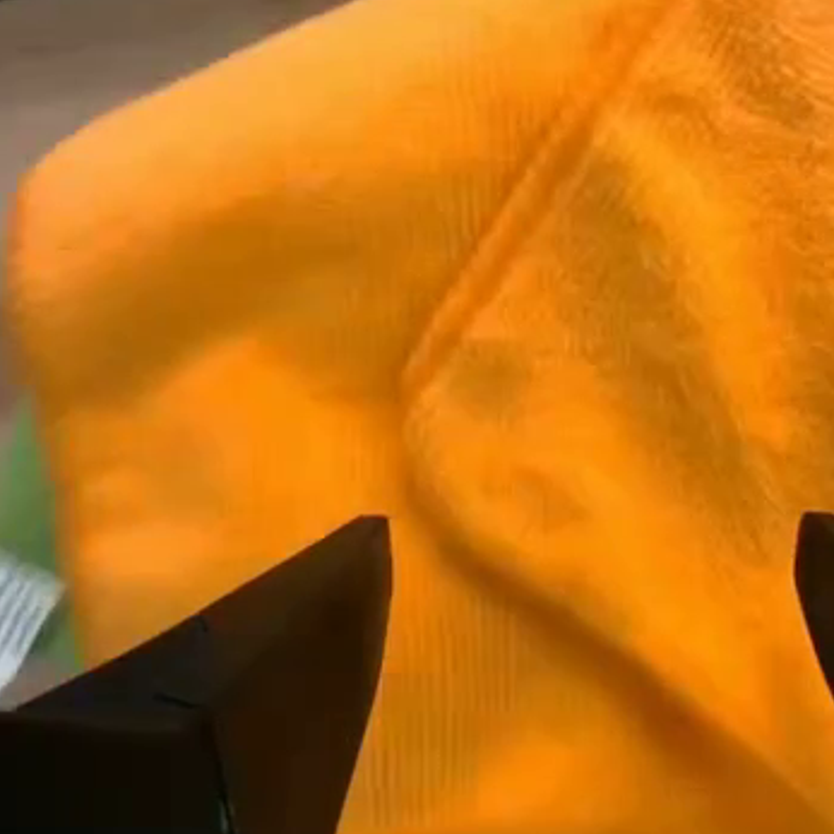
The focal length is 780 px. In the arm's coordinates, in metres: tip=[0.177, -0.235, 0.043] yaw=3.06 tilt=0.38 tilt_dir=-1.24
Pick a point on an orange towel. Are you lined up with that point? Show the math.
Orange towel: pixel (662, 342)
Where the gripper would land: (615, 527)
Error right in the picture ≈ 0.008 m
Error up in the picture ≈ 0.030 m
Picture right, in the arm's axes = (cos(yaw), sin(yaw)) = (cos(3.06), sin(3.06)) = (-0.997, 0.082)
Picture up, in the arm's axes = (-sin(yaw), cos(yaw)) = (-0.082, -0.997)
Move = error right * picture right + error up * picture up = 0.008 * (-0.997, 0.082) + 0.030 * (-0.082, -0.997) = (-0.010, -0.029) m
Target = tip + move = (0.177, -0.235) + (-0.010, -0.029) = (0.167, -0.264) m
Distance to move = sqrt((-0.010)^2 + (-0.029)^2) = 0.031 m
Lined up (within 0.02 m)? 0.031 >= 0.02, so no
